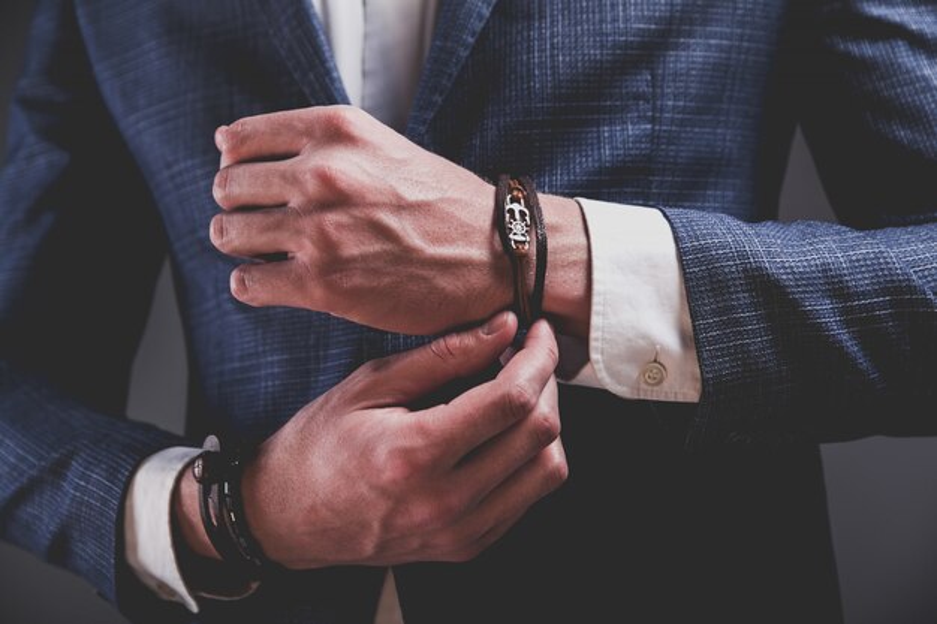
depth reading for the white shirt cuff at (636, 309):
53.3 cm
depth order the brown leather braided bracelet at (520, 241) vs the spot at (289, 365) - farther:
the spot at (289, 365)
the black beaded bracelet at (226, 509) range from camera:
58.5 cm
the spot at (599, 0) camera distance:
58.9 cm
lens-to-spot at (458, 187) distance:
52.7 cm
